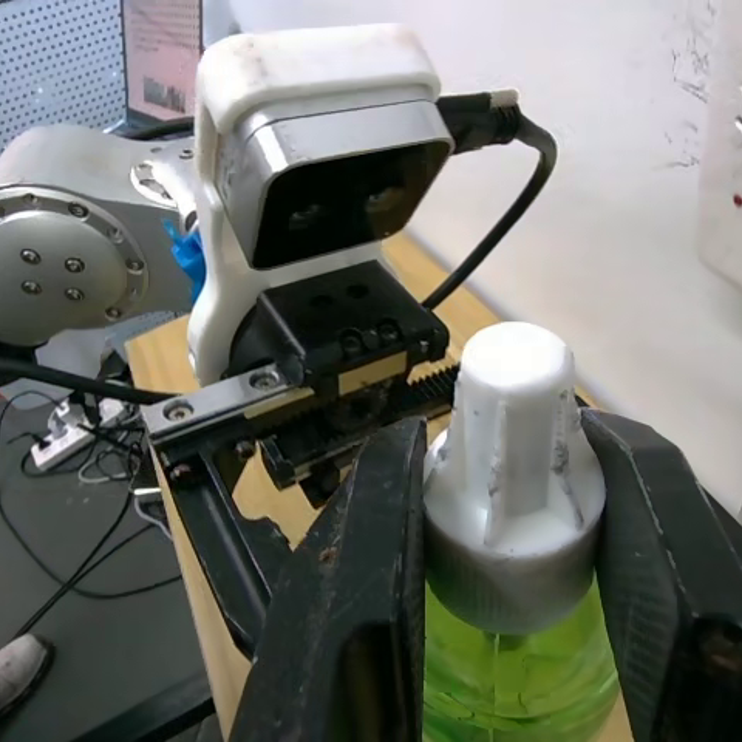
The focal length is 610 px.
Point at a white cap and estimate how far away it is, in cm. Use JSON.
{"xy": [515, 490], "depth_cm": 7.6}
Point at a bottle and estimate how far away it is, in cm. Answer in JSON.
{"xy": [518, 687], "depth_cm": 9.8}
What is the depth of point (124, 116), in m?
0.888
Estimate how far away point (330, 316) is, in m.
0.151
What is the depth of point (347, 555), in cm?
6.5
